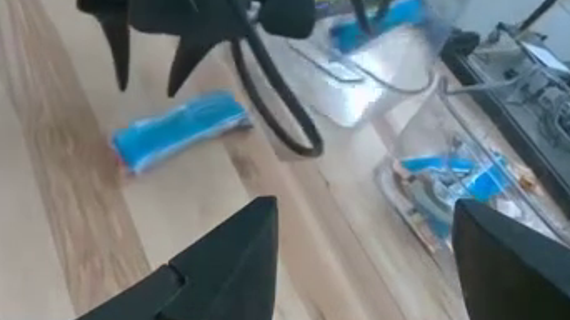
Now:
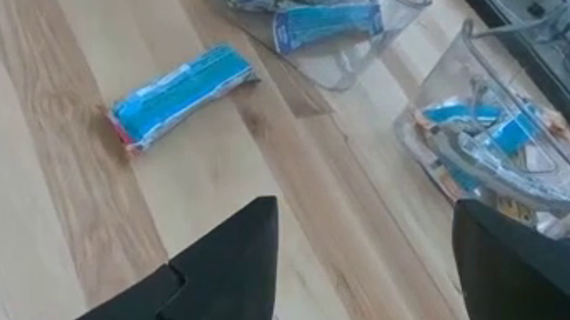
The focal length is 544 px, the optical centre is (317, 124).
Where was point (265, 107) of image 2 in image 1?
[253, 151]
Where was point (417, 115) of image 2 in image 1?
[395, 165]
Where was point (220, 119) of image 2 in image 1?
[210, 158]
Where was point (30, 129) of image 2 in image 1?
[32, 159]
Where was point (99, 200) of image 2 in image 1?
[93, 229]
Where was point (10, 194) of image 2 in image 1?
[11, 218]
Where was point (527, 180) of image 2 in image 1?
hidden
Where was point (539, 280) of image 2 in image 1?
on the gripper
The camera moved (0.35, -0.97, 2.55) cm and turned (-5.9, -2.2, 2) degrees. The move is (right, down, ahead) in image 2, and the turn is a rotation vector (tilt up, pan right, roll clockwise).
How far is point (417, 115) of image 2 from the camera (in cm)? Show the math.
Same point in image 1: (395, 165)
Lens distortion: small
Corrected for the turn = (395, 165) rotated by (5.9, 2.2, -2) degrees = (417, 106)
Shift in y = 106 - 115 = -9 px, too small to triangulate
Estimated depth ≈ 46.7 cm
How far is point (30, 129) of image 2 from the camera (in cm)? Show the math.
Same point in image 1: (32, 159)
Lens distortion: small
Corrected for the turn = (32, 159) rotated by (5.9, 2.2, -2) degrees = (59, 112)
Shift in x = 59 - 30 = 29 px
Pixels from centre = 59 - 317 = -258 px
Depth = (focal length * move right - pixels from centre * move ahead) / shift = (544 * 0.35 - (-258) * 2.55) / 29 = (190.4 - (-657.9)) / 29 = 848.3 / 29 = 29.3 cm
